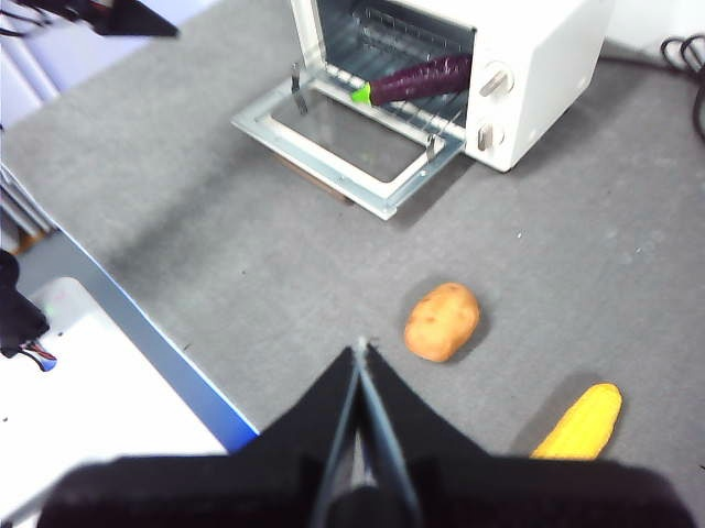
(1) Measured from the potato at (444,319), is the yellow corn cob at (578,437) up or down in the camera frame?
Solution: Down
(2) If the gripper fingers can only open to 0.1 m, is the potato at (444,319) too wide to fit between them?
Solution: No
(3) Tell me if the potato at (444,319) is up or down from the eggplant at (438,76) in this photo.
Solution: Down
(4) For a robot that picked up the yellow corn cob at (578,437), which way would it carry it to reach the eggplant at (438,76), left or right in the frame?
Solution: Left
(5) I need the yellow corn cob at (578,437) at the potato at (444,319). Do I move it left or right in the picture?
Solution: Left
